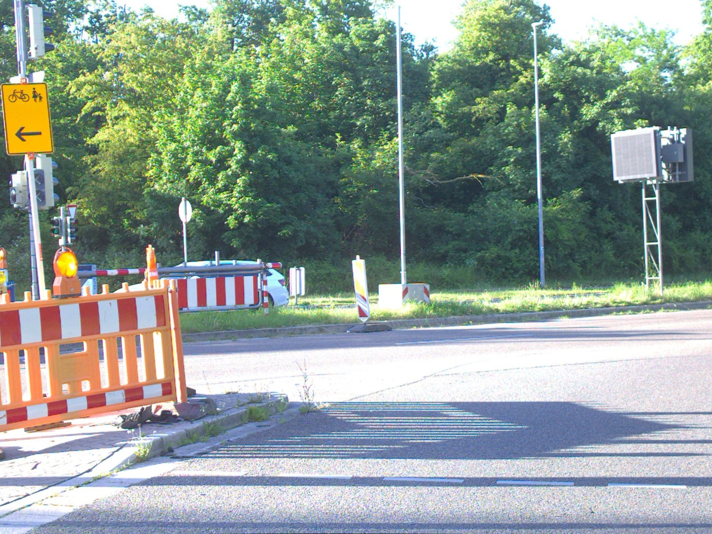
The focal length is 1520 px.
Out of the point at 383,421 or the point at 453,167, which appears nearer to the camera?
the point at 383,421

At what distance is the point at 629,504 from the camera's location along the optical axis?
896 cm

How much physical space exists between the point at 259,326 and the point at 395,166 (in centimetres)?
3435

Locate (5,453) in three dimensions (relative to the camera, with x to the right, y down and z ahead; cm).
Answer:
(-243, 128, 1053)

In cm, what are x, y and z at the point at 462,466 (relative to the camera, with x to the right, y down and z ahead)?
(73, 137, 1053)

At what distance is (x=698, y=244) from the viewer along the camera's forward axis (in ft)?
218

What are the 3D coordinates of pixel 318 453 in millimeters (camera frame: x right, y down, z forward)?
(-272, 1359, 11171)

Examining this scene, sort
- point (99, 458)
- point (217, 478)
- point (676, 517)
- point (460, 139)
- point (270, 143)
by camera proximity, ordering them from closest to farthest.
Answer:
1. point (676, 517)
2. point (217, 478)
3. point (99, 458)
4. point (270, 143)
5. point (460, 139)

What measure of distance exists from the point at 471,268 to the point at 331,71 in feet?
42.4

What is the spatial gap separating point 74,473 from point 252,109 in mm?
45243

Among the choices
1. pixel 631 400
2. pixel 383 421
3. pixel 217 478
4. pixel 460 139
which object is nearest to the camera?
pixel 217 478

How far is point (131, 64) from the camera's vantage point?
237 ft

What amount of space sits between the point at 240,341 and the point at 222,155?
31217 millimetres

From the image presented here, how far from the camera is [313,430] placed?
1231cm

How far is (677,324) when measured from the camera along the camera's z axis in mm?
27778

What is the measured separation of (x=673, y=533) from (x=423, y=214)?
52.4m

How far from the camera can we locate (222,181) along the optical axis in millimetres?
55660

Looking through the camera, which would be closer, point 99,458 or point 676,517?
point 676,517

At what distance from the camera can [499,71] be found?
6820cm

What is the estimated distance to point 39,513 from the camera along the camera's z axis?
28.4 feet

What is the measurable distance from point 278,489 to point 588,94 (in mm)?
59084

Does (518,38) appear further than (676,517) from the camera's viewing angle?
Yes

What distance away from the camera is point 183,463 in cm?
1060
